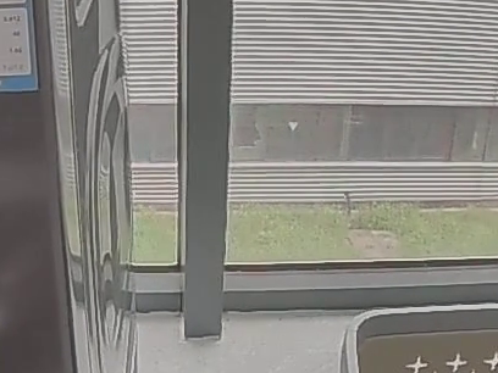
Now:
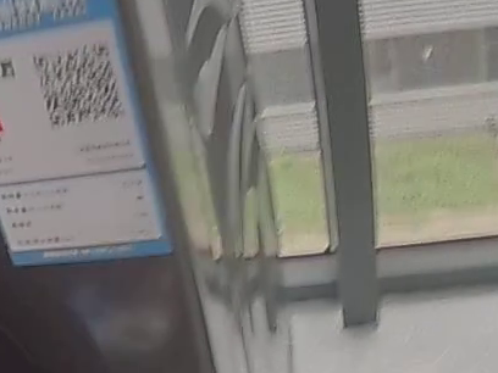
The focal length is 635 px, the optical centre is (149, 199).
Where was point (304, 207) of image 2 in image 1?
[157, 220]
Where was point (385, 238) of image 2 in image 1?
[233, 258]
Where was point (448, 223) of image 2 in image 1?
[295, 259]
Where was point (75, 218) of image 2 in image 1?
out of view
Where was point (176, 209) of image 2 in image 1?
[46, 51]
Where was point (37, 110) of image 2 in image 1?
out of view
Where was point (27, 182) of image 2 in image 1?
out of view
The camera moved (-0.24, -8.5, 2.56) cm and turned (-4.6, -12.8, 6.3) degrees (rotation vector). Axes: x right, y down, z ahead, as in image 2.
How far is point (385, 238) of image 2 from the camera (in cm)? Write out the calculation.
Same point in image 1: (233, 258)
Lens distortion: too large to triangulate
Depth by eye ≈ 111.2 cm
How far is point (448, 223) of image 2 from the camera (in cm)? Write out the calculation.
Same point in image 1: (295, 259)
Lens distortion: too large to triangulate
Depth by eye ≈ 107.9 cm
